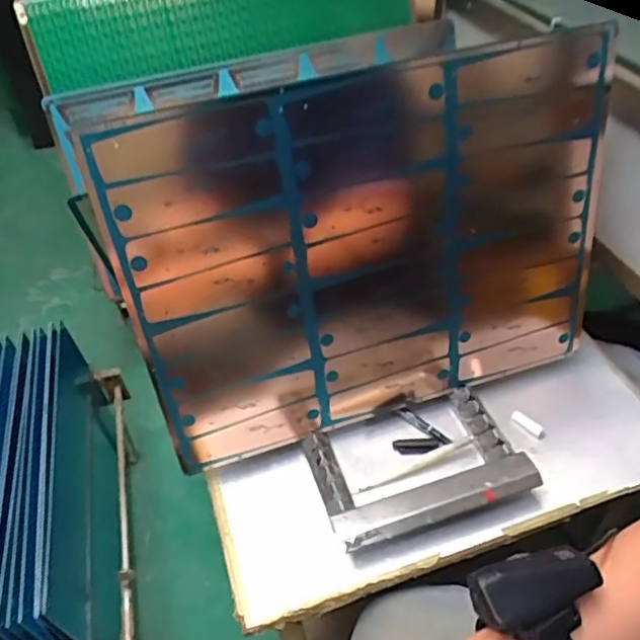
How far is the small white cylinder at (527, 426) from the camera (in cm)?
65.7
